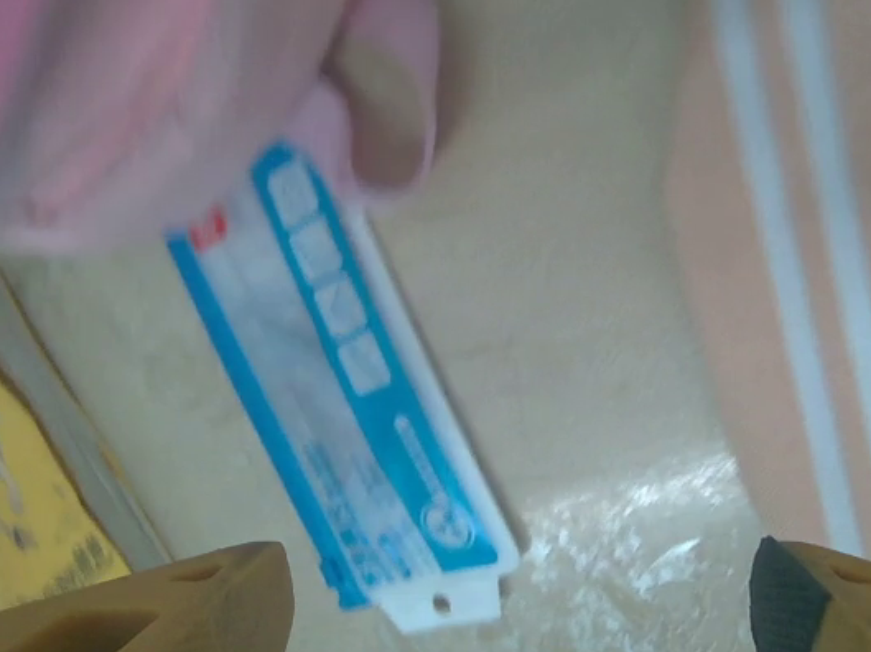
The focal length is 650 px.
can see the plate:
NO
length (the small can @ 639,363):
not in view
